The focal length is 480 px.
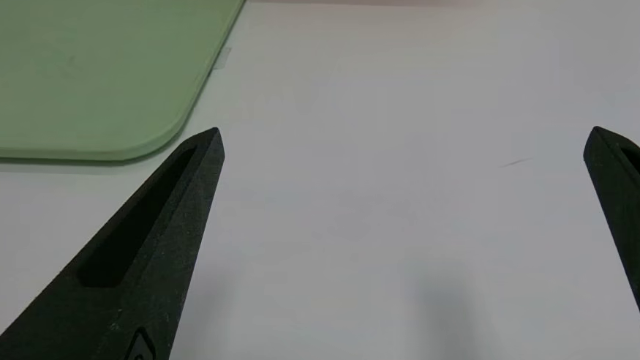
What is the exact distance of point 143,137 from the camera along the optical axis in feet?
0.956

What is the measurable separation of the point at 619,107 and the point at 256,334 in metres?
0.272

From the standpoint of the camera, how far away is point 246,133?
0.292m

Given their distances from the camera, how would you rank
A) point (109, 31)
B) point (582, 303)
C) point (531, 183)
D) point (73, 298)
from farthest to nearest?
1. point (109, 31)
2. point (531, 183)
3. point (582, 303)
4. point (73, 298)

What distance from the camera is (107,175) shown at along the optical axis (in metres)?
0.271

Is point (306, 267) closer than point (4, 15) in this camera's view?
Yes

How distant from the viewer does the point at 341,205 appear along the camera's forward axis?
0.248 metres

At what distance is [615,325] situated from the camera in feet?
0.629

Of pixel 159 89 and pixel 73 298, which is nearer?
pixel 73 298

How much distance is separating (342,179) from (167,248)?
17.7 cm

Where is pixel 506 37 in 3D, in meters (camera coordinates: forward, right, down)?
(0.371, 0.152, -0.116)

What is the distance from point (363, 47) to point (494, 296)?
0.742 ft

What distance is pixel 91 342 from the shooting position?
0.219 ft

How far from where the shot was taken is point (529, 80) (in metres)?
0.325

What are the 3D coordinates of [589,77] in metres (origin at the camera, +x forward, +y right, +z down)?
(0.326, 0.196, -0.074)

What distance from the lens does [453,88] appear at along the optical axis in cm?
32.0

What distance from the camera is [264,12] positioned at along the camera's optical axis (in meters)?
0.410

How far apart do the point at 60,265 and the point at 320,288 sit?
0.120 m

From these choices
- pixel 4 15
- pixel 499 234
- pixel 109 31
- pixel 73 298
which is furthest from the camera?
pixel 4 15

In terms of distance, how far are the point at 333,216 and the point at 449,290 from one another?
2.70 inches

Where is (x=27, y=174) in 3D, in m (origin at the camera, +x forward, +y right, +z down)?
(0.273, -0.159, -0.003)

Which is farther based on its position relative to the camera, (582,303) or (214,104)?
(214,104)

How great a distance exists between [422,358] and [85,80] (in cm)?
28.6
